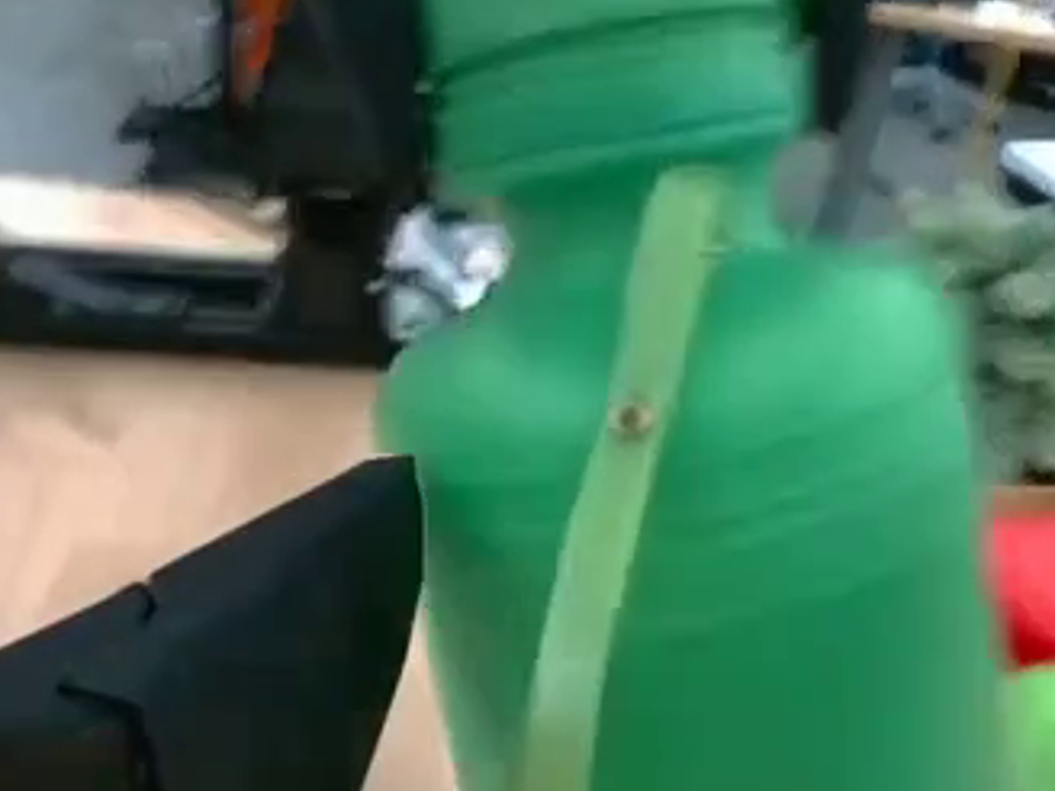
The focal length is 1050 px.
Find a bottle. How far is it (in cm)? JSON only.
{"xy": [799, 741], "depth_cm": 11.1}
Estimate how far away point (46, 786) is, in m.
0.053
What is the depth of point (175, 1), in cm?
257.8
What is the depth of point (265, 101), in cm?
45.3
